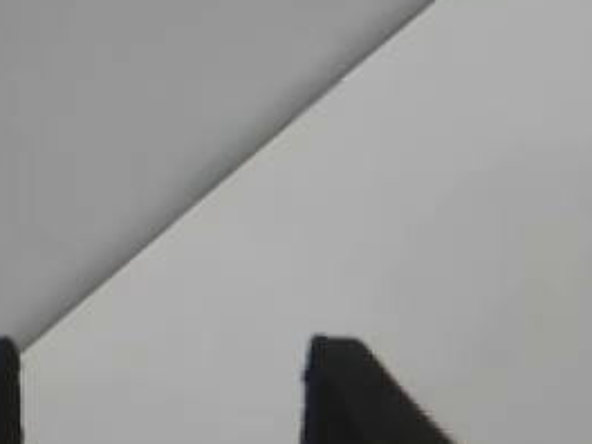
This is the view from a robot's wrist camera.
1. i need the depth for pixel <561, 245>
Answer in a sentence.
Pixel <561, 245> sits about 16.6 inches away.
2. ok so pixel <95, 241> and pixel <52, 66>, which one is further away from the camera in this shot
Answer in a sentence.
That's pixel <95, 241>.
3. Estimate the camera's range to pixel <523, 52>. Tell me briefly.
Maybe 18.7 inches.
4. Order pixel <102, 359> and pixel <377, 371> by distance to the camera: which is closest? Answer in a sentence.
Pixel <377, 371> is closer.
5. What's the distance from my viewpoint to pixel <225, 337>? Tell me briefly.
17.0 inches from the camera.
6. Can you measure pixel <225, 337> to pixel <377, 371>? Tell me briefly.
Somewhere around 12.7 inches.
